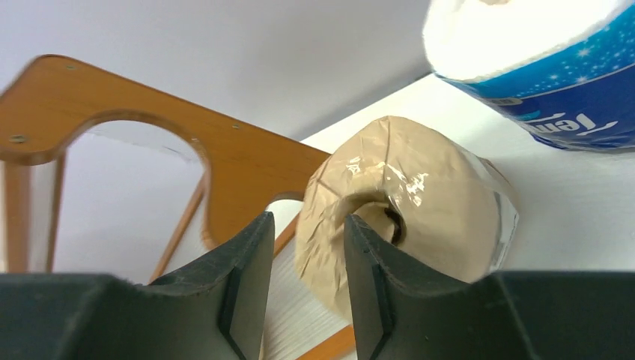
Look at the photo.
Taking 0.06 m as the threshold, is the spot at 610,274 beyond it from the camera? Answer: Nope.
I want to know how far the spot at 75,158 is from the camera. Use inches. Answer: 25.7 in.
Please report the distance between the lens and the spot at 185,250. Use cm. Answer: 40.7 cm.
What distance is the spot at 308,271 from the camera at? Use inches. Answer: 6.1 in.
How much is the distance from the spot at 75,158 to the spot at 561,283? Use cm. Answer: 80.6 cm.
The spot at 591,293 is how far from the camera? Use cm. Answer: 3.2 cm.
